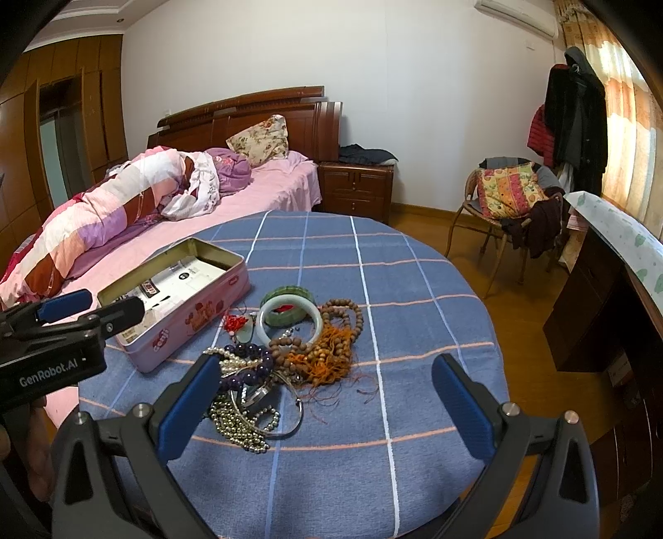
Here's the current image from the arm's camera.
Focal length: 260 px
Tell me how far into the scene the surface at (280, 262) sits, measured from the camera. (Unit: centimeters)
Approx. 39.7 cm
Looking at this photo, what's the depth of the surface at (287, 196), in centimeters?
Approx. 124.6 cm
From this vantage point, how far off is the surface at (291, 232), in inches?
Approx. 18.4 in
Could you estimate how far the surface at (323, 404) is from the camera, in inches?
Approx. 8.3 in
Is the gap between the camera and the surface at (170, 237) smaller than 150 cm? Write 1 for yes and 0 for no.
1
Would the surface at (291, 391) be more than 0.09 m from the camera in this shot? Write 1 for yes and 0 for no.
1
